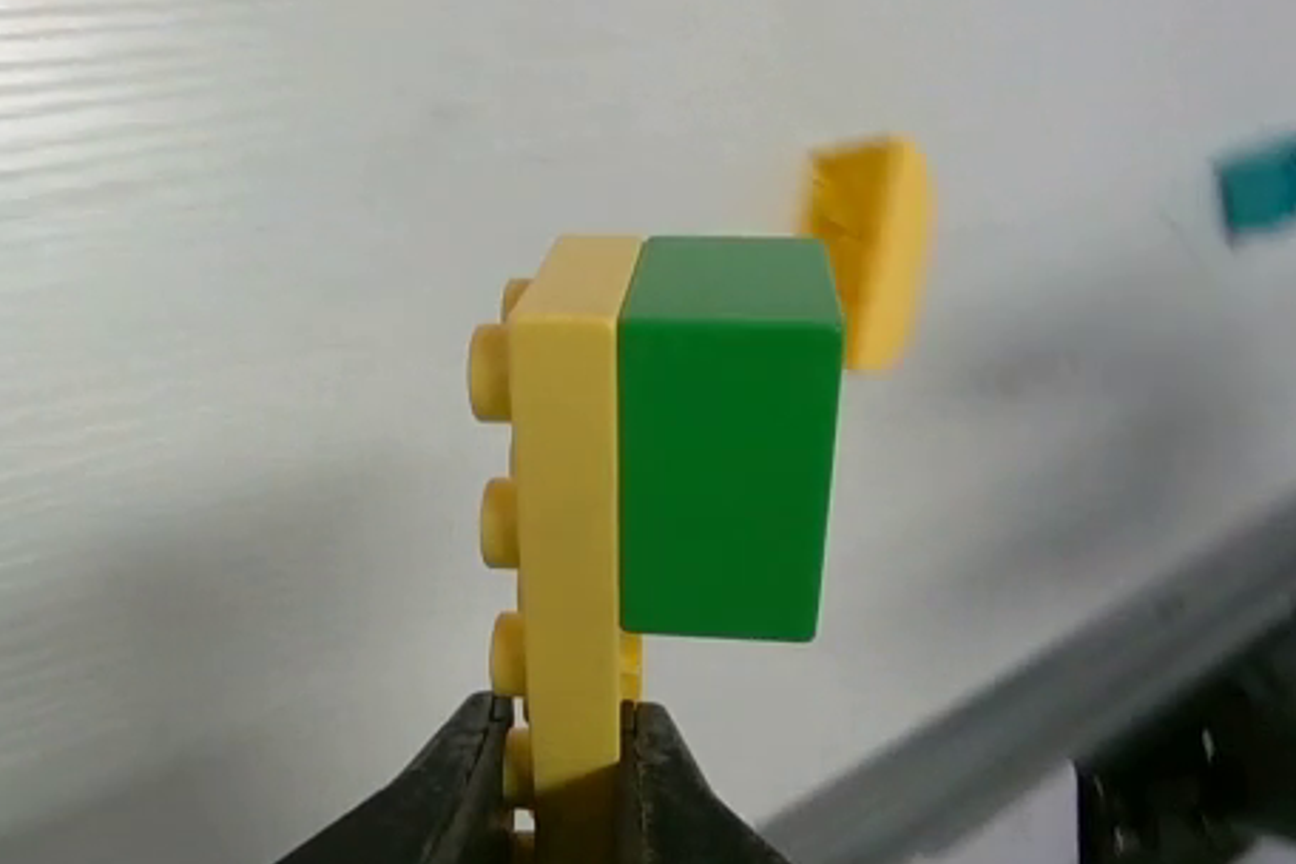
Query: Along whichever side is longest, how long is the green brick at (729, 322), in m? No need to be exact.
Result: 0.04m
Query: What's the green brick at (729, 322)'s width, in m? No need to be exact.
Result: 0.02m
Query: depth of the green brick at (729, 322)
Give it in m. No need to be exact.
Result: 0.09m
